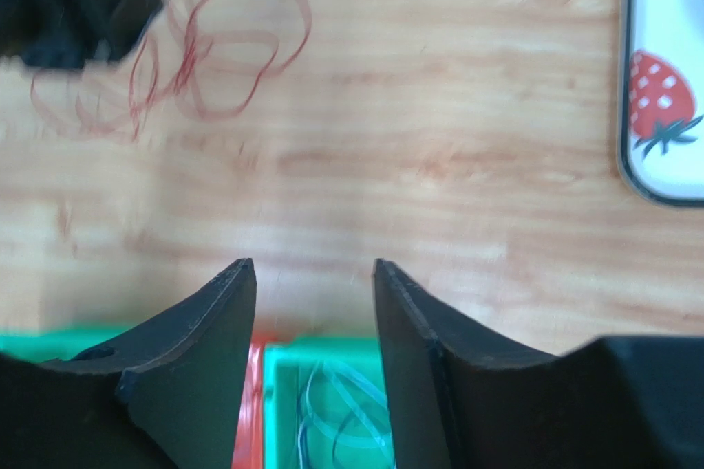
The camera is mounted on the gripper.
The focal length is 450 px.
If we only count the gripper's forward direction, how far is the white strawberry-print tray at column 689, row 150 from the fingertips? approximately 18.8 centimeters
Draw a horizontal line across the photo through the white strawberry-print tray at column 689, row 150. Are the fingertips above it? no
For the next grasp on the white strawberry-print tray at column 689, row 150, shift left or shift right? right
